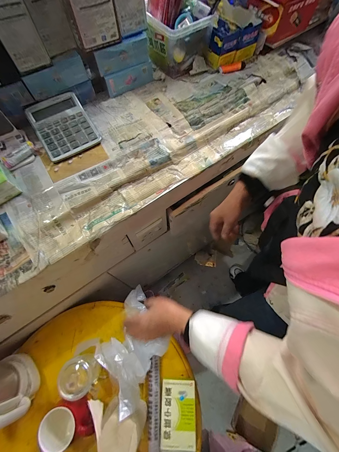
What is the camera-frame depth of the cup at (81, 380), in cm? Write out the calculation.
Edges: (78, 354), (78, 400)
True span parallel to the image plane ≈ 12.1 cm
Apparent span = 400 − 354 = 46 px
Focal length ≈ 200 px
Depth = focal length × true span ÷ apparent span = 200 × 12.1 ÷ 46 = 52.6 cm
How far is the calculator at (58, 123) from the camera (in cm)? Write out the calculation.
Edges: (48, 98), (78, 154)
True span parallel to the image plane ≈ 16.0 cm
Apparent span = √((78 − 48)² + (154 − 98)²) = 64 px
Depth = focal length × true span ÷ apparent span = 200 × 16.0 ÷ 64 = 50.0 cm
